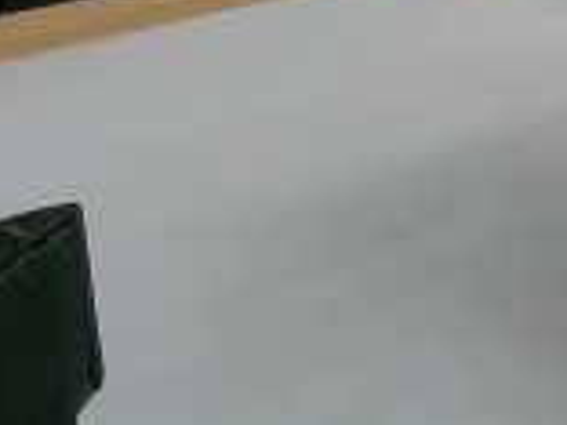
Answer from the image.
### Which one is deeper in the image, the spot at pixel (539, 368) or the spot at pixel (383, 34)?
the spot at pixel (383, 34)

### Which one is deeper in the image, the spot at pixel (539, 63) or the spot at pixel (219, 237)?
the spot at pixel (539, 63)

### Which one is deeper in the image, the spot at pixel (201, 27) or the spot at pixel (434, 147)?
the spot at pixel (201, 27)

